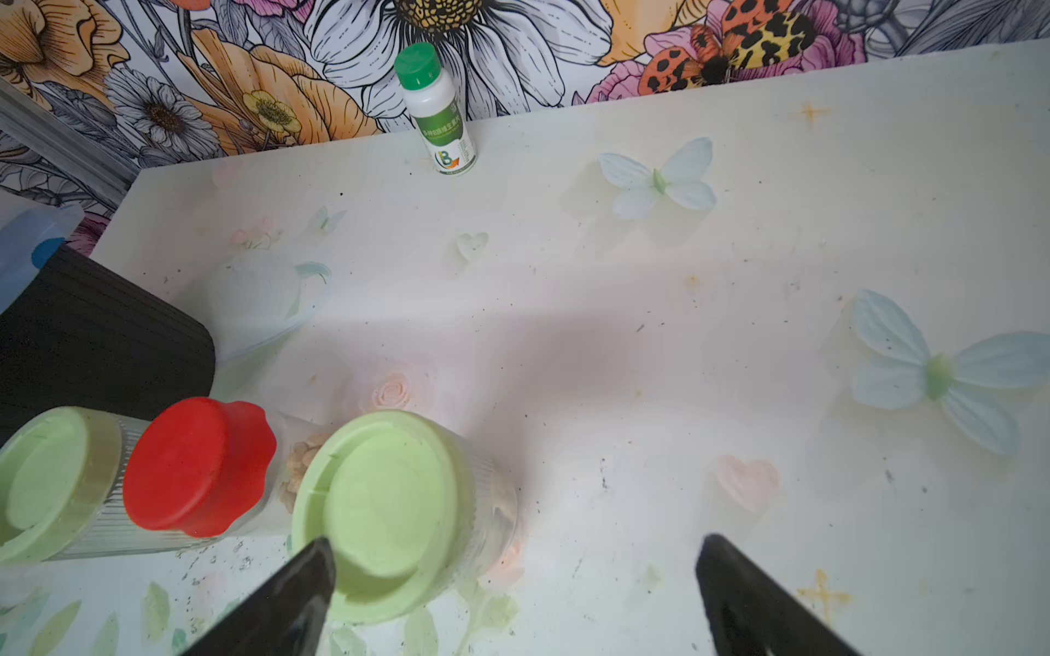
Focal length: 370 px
Left/right direction to push the green-lidded jar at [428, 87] to the red lid: left.
Vertical direction of the green-lidded jar from the red lid in the frame: up
the depth move for the green-lidded jar to reach the red lid, relative to the camera, is closer
